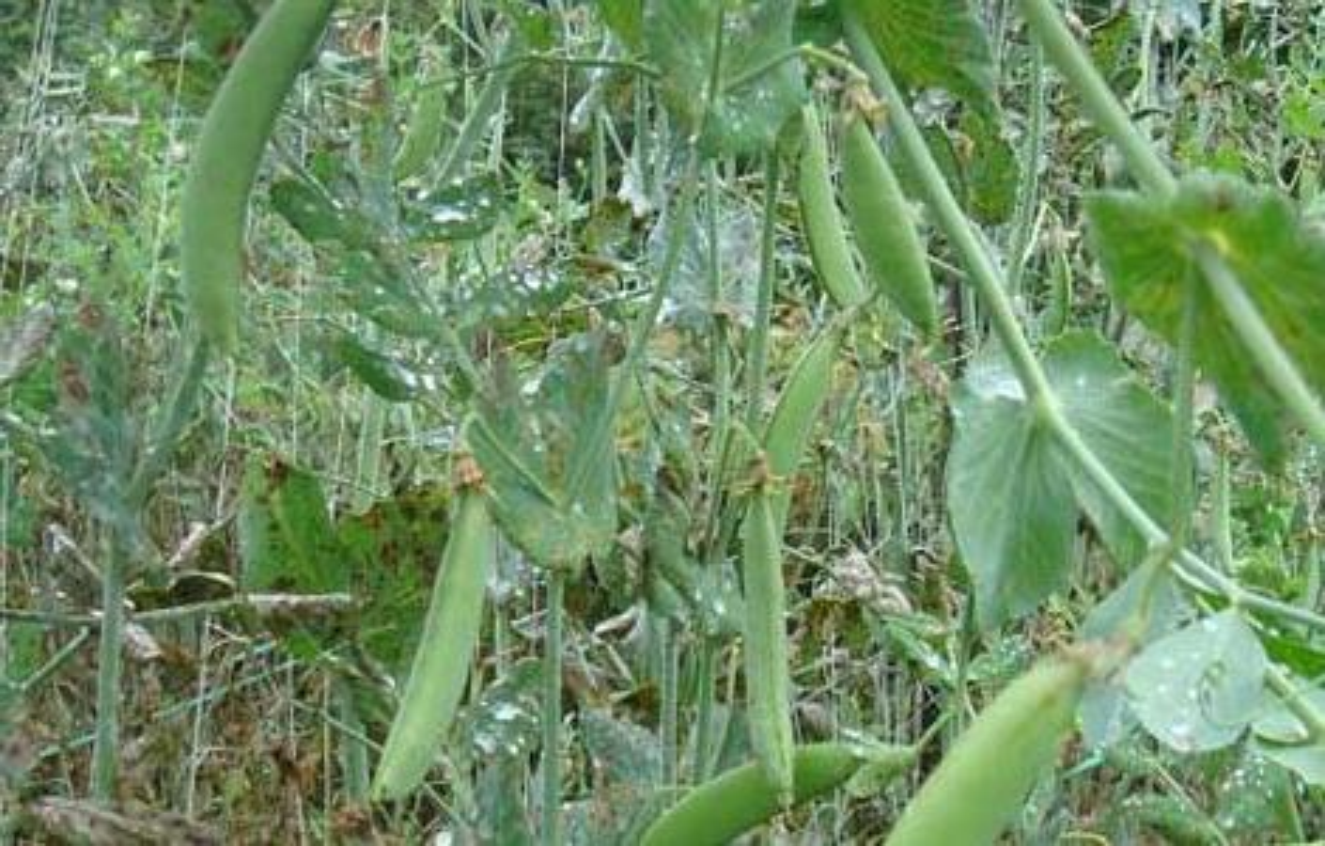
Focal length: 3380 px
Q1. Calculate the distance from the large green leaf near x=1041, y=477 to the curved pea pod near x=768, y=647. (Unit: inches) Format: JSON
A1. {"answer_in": 2.9}

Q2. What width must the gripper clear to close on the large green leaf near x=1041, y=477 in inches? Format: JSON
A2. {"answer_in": 2.0}

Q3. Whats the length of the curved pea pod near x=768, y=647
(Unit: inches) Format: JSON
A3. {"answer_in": 2.8}

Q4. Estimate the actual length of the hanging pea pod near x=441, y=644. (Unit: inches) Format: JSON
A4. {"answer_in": 2.7}

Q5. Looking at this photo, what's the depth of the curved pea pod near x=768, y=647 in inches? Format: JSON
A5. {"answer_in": 29.5}

